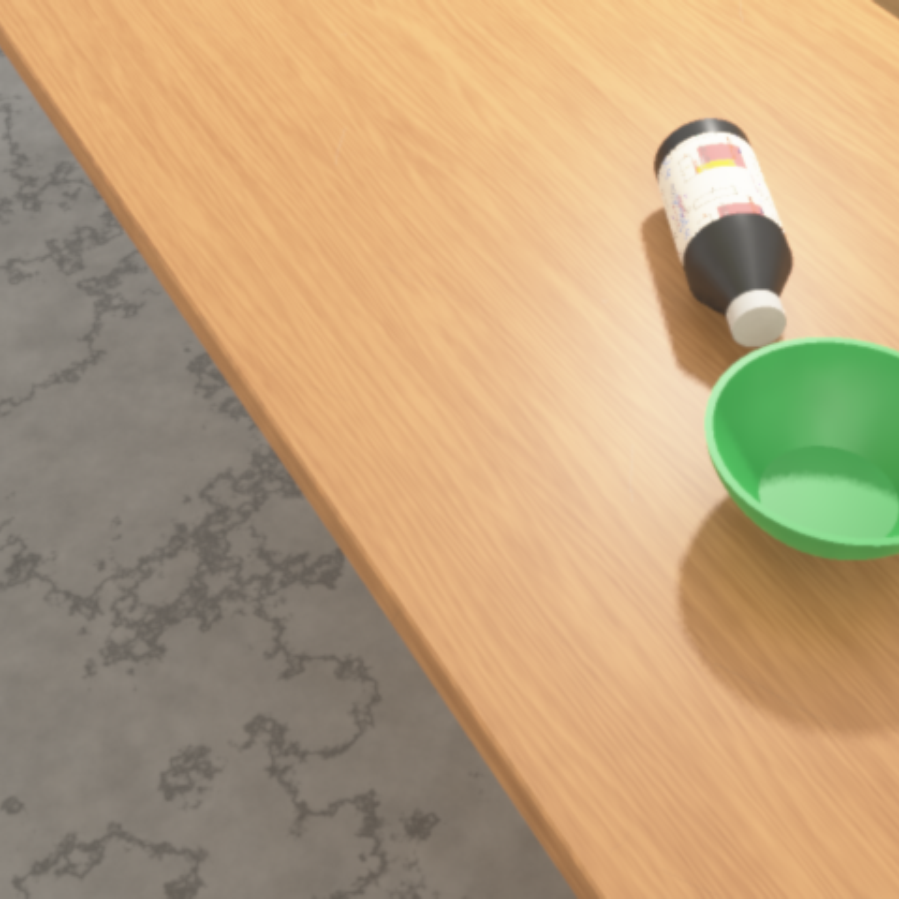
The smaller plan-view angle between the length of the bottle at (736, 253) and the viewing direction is 4 degrees.
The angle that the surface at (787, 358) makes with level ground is 71 degrees.
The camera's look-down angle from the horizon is 48 degrees.
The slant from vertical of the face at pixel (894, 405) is 32 degrees.
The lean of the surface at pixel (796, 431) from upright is 41 degrees.
